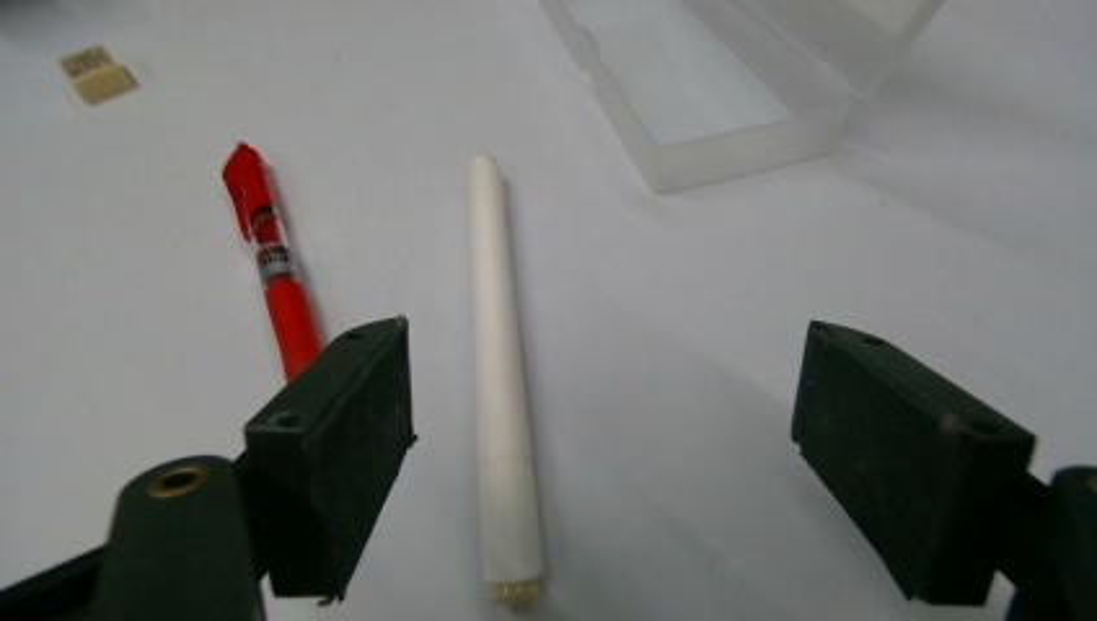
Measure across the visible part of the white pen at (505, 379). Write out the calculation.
Real size ≈ 1.2 cm
Edge pixels: (477, 381), (523, 379)
Size in pixels = sqrt((523 - 477)^2 + (381 - 379)^2) = 46 px
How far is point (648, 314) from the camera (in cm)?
16.3
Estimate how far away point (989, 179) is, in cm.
18.4
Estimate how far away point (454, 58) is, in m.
0.273
